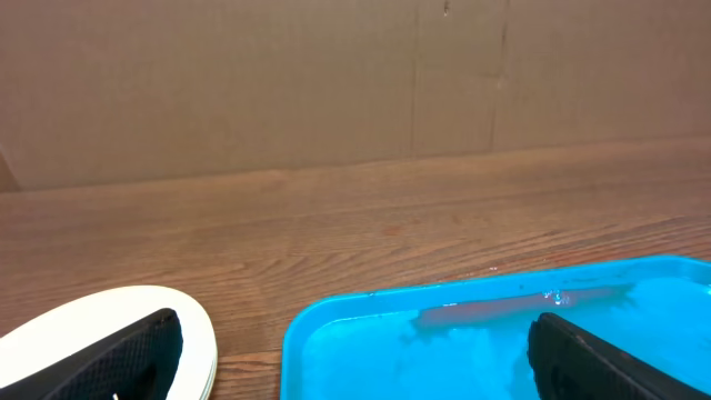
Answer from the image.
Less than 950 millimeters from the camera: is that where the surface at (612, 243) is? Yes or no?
Yes
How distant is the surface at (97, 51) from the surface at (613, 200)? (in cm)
My estimate is 75.6 centimeters.
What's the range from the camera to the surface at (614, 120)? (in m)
0.658 meters.
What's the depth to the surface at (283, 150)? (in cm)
Somewhere near 61.5 centimeters.
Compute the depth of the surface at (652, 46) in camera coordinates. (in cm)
60.3 centimeters or so.
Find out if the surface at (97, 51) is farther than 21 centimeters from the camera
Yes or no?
Yes
